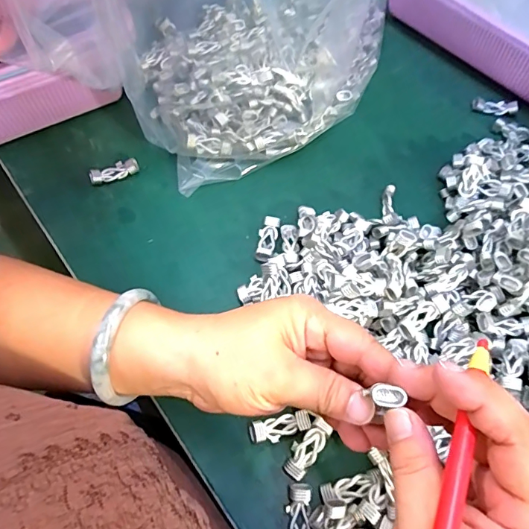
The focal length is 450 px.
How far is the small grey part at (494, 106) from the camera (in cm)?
48.5
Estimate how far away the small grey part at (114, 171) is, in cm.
43.4
